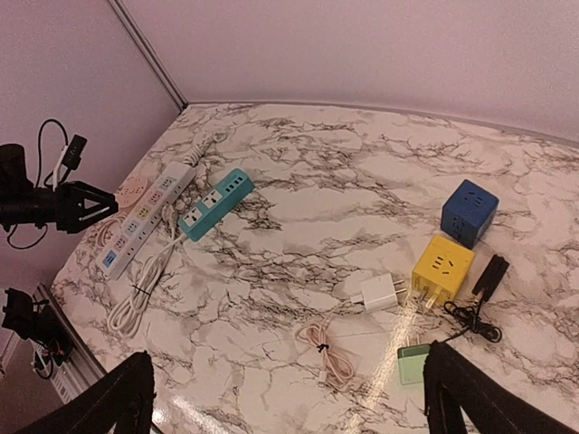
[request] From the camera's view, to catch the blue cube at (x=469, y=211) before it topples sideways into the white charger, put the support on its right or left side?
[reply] left
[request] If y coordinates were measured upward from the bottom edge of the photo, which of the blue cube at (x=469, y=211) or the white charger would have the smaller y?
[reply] the white charger
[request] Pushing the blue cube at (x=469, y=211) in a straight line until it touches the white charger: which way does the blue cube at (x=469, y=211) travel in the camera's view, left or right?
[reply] left
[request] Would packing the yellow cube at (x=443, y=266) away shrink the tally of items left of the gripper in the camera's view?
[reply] no
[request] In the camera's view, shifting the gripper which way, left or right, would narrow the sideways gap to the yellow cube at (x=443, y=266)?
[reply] right
